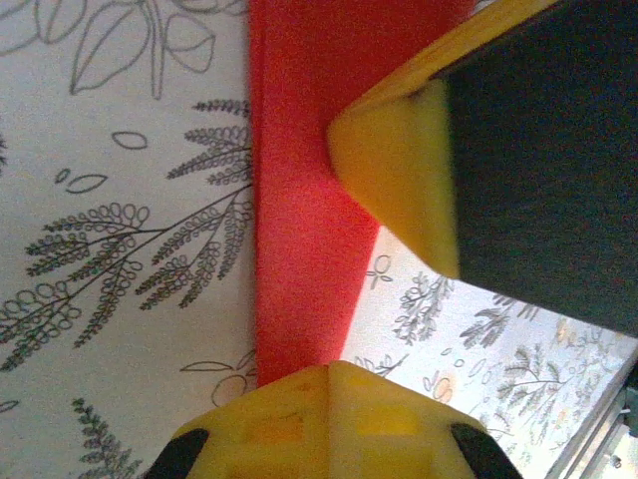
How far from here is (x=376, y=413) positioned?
72mm

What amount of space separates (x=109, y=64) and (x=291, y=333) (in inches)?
2.64

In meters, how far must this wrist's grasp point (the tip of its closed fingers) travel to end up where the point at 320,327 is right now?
0.014

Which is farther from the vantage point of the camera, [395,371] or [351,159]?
[395,371]

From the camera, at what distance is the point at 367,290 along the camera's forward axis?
11.0 cm

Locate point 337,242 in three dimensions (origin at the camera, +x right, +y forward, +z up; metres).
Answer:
(0.004, 0.098, -0.001)

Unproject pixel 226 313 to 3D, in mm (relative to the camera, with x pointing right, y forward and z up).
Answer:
(-21, 85, -16)

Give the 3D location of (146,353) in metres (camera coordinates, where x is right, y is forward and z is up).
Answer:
(-0.035, 0.077, -0.023)

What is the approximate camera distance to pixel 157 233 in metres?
0.073

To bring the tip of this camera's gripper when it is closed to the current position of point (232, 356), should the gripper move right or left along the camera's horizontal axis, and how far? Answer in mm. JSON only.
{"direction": "left", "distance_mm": 22}

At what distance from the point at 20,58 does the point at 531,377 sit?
0.223 metres

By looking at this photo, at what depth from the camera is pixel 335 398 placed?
7.3 centimetres

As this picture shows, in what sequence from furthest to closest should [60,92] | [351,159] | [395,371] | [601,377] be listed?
[601,377] → [395,371] → [351,159] → [60,92]

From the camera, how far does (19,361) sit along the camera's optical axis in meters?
0.064

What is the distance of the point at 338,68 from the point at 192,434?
7.8 centimetres

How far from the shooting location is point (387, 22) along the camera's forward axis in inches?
3.64

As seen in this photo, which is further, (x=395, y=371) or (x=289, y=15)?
(x=395, y=371)

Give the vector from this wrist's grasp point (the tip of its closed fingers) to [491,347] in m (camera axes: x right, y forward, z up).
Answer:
(0.069, 0.067, -0.011)

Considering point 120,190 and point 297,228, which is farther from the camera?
point 297,228

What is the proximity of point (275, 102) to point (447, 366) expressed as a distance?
0.371ft

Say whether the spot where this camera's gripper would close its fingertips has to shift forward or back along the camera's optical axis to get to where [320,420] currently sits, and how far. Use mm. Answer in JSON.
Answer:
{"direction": "back", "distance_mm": 28}

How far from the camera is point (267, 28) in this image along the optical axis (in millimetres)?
76

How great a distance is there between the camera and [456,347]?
14.4cm

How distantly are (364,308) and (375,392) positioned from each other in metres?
0.037

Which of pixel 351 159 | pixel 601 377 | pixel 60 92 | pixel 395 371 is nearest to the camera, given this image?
pixel 60 92

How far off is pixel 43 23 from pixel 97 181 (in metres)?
0.024

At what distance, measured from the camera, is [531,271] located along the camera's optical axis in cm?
6.1
